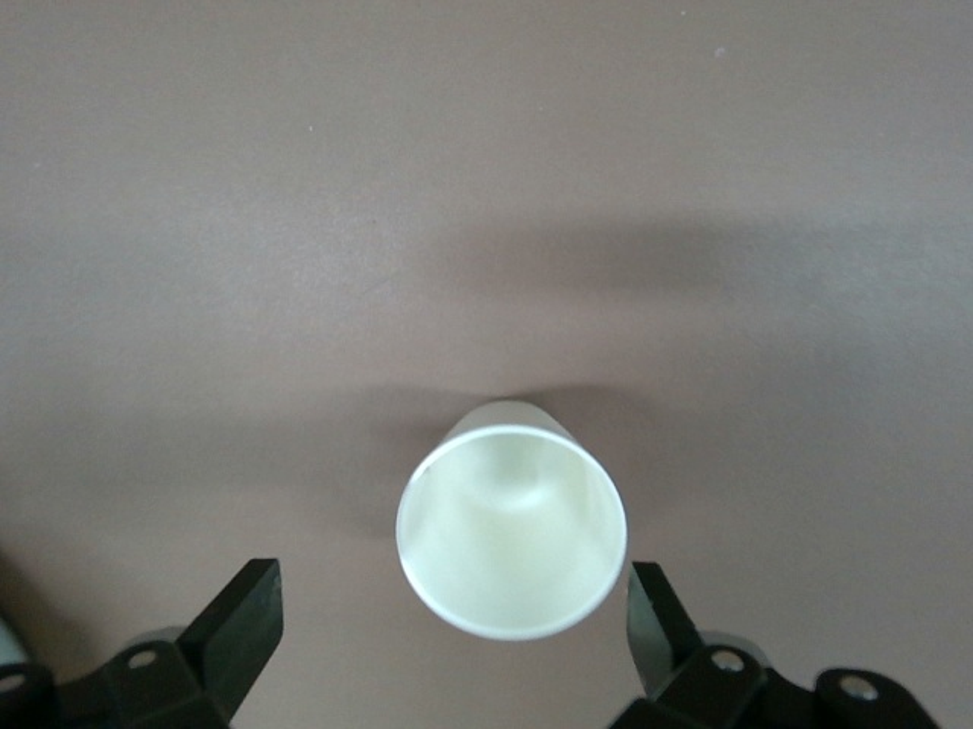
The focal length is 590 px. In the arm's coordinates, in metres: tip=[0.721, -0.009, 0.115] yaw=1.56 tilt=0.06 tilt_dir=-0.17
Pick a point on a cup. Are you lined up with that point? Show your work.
Cup: pixel (484, 508)
Where the gripper would land: (471, 470)
Error right in the image ≈ 0.006 m
Error up in the image ≈ -0.017 m
Image right, in the arm's axes = (cos(yaw), sin(yaw)) = (cos(1.56), sin(1.56)) = (0.011, 1.000)
Image up, in the arm's axes = (-sin(yaw), cos(yaw)) = (-1.000, 0.011)
Move = error right · image right + error up · image up = 0.006 · (0.011, 1.000) + (-0.017) · (-1.000, 0.011) = (0.017, 0.006) m
New position = tip + move = (0.721, -0.009) + (0.017, 0.006) = (0.738, -0.003) m
Length of the move = √(0.017² + 0.006²) = 0.018 m
Lined up (within 0.02 m)? 0.018 < 0.02, so yes
